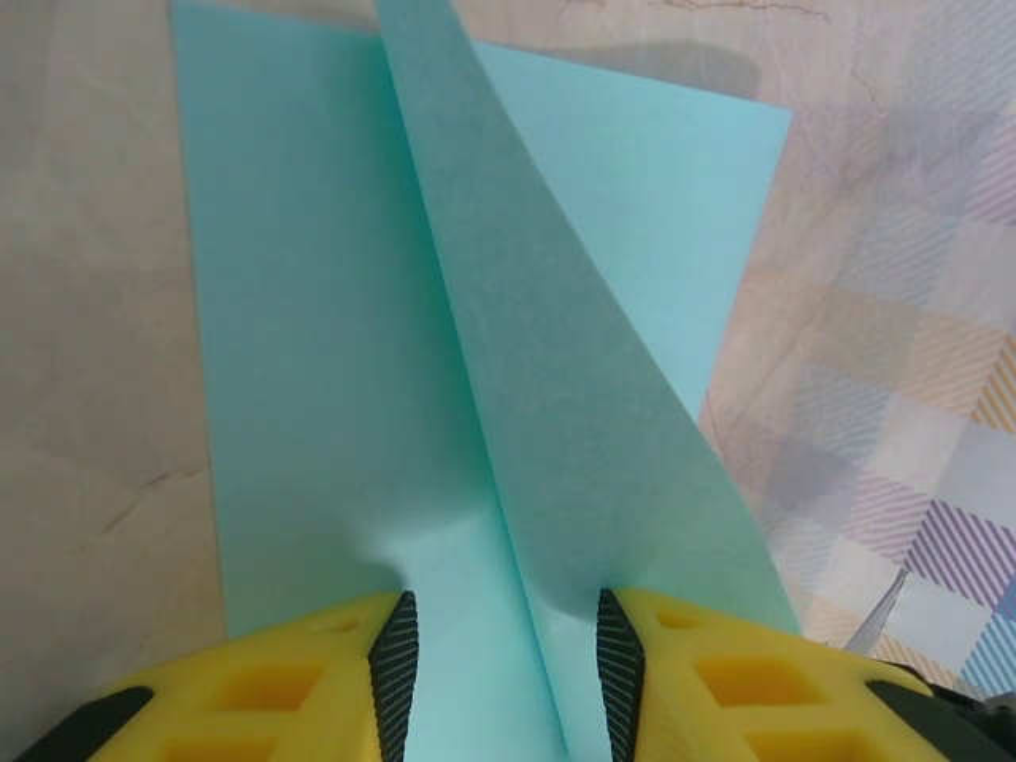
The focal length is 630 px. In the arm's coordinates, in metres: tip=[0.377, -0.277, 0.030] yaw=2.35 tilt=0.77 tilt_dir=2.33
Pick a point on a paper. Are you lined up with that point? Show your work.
Paper: at (383, 361)
Going straight down, the gripper lands at: (457, 582)
Error right in the image ≈ -0.009 m
Error up in the image ≈ 0.043 m
Image right, in the arm's axes = (cos(yaw), sin(yaw)) = (cos(2.35), sin(2.35)) = (-0.703, 0.711)
Image up, in the arm's axes = (-sin(yaw), cos(yaw)) = (-0.711, -0.703)
Move = error right · image right + error up · image up = -0.009 · (-0.703, 0.711) + 0.043 · (-0.711, -0.703) = (-0.024, -0.037) m
Goal = tip + move = (0.377, -0.277) + (-0.024, -0.037) = (0.353, -0.314) m
Length of the move = √((-0.024)² + (-0.037)²) = 0.044 m
Lined up (within 0.02 m)? 0.044 ≥ 0.02, so no
